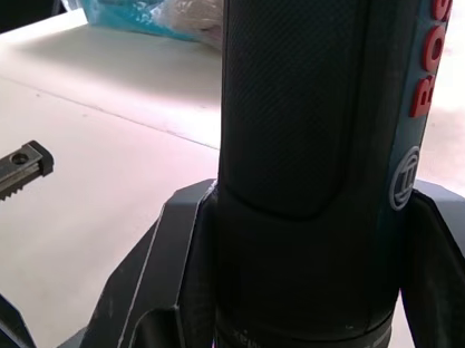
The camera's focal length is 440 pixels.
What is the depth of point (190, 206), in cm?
7.8
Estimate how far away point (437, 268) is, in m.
0.069
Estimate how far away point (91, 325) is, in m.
0.059
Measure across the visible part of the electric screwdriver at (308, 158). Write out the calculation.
True span: about 3.2 cm
Endpoints: (221, 155), (417, 163)
Span in the image = sqrt((417 - 221)^2 + (163 - 155)^2) = 196 px
